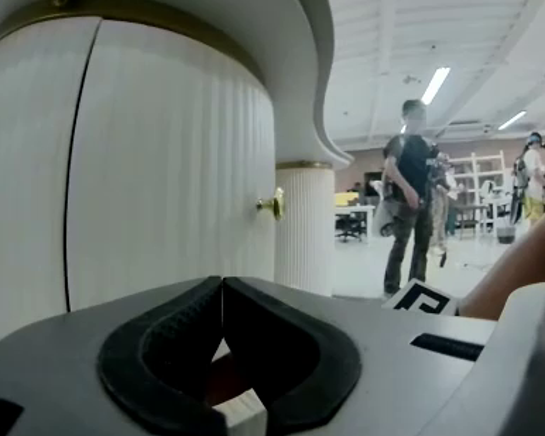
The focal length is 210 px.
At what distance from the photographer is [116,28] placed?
76 mm

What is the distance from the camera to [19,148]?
0.195ft

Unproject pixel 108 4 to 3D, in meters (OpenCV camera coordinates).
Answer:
(-0.103, -0.143, 0.069)

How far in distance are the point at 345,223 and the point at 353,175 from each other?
86.47 inches

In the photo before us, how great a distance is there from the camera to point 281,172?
815 millimetres

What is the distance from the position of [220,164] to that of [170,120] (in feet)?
0.154

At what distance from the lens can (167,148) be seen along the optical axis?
11.0 centimetres

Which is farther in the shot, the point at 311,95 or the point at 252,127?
the point at 311,95

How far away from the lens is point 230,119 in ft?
0.475

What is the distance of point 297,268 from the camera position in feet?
2.714

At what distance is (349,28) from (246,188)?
3018mm

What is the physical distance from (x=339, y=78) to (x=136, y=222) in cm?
394.1

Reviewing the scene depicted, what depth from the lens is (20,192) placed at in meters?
0.063

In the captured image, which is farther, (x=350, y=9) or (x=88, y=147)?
(x=350, y=9)

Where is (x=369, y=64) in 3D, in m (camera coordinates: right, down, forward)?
(1.572, -2.159, 2.670)

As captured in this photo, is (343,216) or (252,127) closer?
(252,127)

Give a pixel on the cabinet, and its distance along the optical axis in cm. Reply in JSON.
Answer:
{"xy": [156, 182], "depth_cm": 10.8}

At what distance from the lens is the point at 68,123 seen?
73 millimetres
